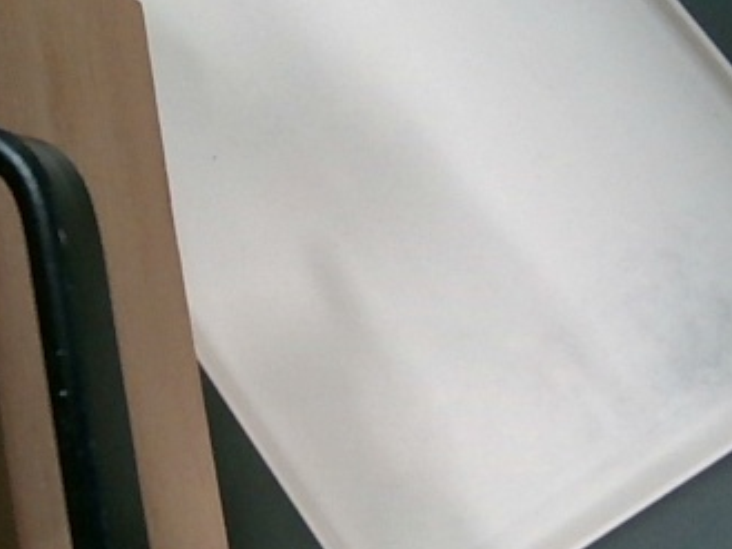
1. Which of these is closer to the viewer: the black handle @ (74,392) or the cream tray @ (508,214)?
black handle
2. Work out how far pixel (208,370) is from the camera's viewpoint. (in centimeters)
42.2
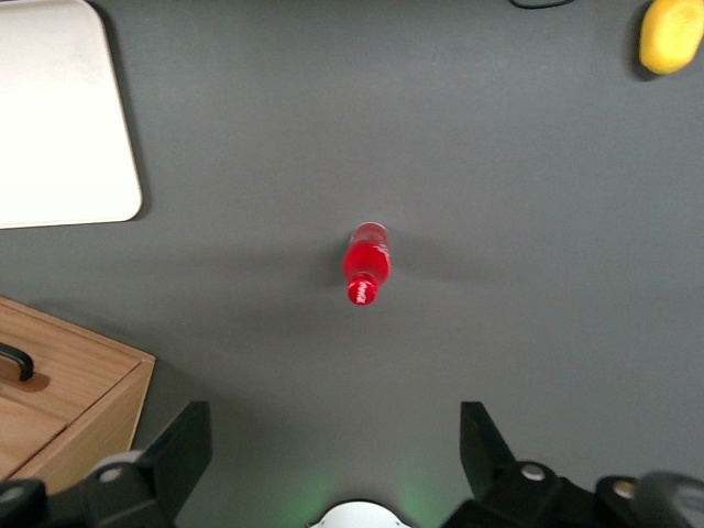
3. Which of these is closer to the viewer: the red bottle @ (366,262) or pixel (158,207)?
red bottle @ (366,262)
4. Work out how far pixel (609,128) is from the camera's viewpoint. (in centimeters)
50.9
